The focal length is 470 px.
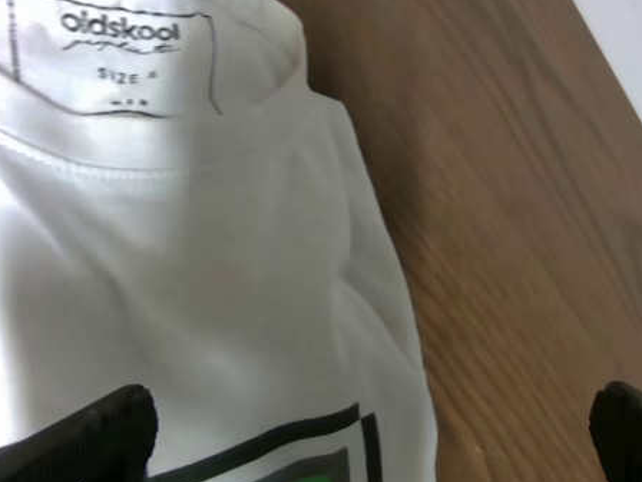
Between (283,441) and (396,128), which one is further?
(396,128)

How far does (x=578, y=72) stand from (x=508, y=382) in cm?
26.9

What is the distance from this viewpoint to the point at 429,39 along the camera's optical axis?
1.012ft

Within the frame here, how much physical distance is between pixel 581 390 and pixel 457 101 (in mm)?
238

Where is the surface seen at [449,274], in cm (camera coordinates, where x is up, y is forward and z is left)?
(-2.2, 29.4, -8.3)

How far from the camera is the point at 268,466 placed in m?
0.158

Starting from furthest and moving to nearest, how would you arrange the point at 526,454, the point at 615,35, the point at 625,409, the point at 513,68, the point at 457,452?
the point at 615,35 → the point at 513,68 → the point at 526,454 → the point at 457,452 → the point at 625,409

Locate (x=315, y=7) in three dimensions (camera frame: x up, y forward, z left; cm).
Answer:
(13.6, 27.5, 0.2)

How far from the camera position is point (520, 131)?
1.105 ft

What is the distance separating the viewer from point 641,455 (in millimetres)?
74

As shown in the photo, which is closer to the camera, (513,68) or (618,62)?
(513,68)

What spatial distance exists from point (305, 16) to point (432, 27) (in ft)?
0.309

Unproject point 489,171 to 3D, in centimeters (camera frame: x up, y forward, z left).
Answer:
(4.9, 31.9, -11.9)

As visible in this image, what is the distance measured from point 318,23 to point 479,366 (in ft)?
0.773

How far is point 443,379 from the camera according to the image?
11.15 inches

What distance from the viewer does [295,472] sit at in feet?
0.530

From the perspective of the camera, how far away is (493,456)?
0.961 ft

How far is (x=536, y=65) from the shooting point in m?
0.353

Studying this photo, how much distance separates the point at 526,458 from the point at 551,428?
31mm

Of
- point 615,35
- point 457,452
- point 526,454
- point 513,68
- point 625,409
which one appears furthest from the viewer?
point 615,35

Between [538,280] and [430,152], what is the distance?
0.128 metres

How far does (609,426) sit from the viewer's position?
8.4cm

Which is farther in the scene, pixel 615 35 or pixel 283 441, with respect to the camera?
pixel 615 35
